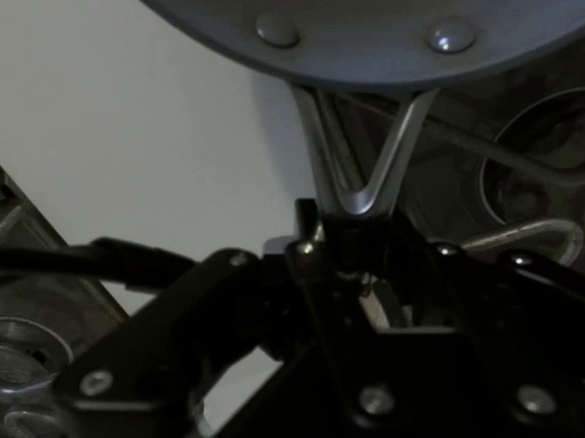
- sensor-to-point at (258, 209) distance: 24.4 centimetres
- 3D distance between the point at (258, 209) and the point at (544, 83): 15.0 centimetres
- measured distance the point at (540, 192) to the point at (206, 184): 17.4 centimetres
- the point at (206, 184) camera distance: 23.6 centimetres
